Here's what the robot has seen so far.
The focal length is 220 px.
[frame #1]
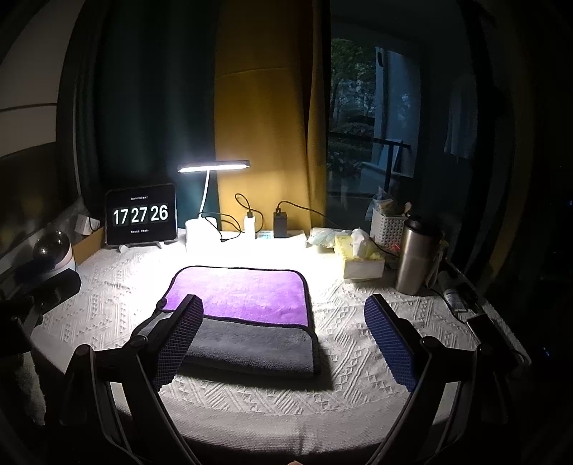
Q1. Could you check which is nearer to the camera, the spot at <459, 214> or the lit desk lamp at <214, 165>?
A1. The lit desk lamp at <214, 165>.

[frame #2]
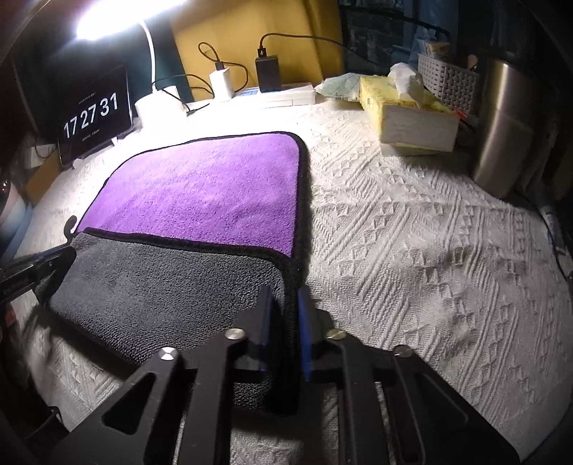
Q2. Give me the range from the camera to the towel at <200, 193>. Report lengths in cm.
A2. About 20.3 cm.

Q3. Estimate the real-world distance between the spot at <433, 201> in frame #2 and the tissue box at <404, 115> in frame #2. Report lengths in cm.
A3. The distance is about 8.8 cm.

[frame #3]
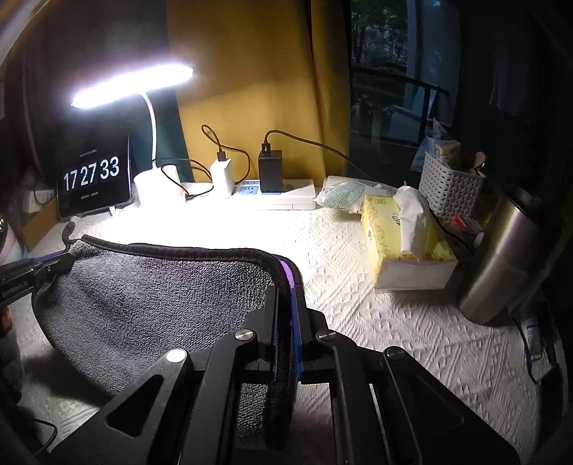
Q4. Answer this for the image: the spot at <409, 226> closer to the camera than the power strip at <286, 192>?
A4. yes

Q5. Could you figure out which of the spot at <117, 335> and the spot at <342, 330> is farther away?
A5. That would be the spot at <342, 330>.

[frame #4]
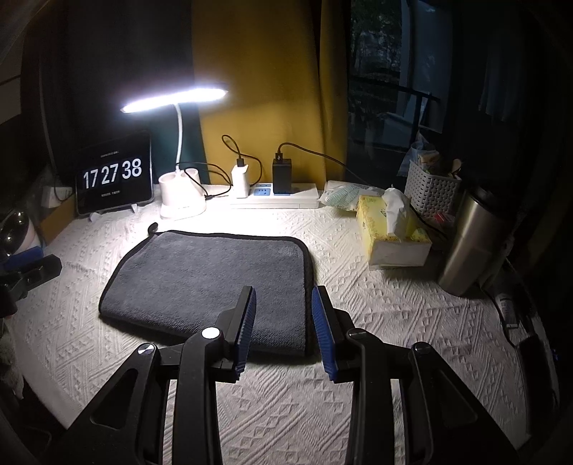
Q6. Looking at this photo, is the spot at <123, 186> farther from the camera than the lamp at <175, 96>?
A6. yes

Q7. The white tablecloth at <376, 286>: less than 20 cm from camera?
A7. no

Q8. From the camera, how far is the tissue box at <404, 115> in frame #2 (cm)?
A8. 16.8 cm.

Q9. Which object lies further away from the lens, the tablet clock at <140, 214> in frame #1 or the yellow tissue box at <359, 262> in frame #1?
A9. The tablet clock is further.

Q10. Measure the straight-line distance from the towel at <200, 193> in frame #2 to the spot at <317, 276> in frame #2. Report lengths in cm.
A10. Just about 13.7 cm.

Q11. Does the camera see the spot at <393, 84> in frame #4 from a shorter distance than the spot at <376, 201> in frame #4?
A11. no

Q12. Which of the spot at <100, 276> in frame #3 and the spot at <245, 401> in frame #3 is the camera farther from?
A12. Looks like the spot at <100, 276> in frame #3.

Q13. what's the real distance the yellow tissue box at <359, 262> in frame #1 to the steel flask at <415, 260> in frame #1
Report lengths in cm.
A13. Somewhere around 12.2 cm.

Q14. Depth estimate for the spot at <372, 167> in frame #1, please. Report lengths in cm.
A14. It's 243.2 cm away.

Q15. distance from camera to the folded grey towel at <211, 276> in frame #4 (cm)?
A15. It's 29.6 cm away.

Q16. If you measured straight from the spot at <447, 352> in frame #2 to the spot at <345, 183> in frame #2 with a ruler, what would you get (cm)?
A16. Best guess: 16.6 cm.

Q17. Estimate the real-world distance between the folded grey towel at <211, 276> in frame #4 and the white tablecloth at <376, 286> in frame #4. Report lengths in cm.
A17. roughly 23.4 cm

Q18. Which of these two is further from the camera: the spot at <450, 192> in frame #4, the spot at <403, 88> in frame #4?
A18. My answer is the spot at <403, 88> in frame #4.

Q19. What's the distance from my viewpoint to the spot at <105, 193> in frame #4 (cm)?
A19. 42.0 cm.

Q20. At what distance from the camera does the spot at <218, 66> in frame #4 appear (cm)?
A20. Roughly 32.8 cm from the viewpoint.

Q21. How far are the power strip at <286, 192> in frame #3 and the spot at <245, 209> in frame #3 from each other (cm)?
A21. Looks like 7.8 cm.

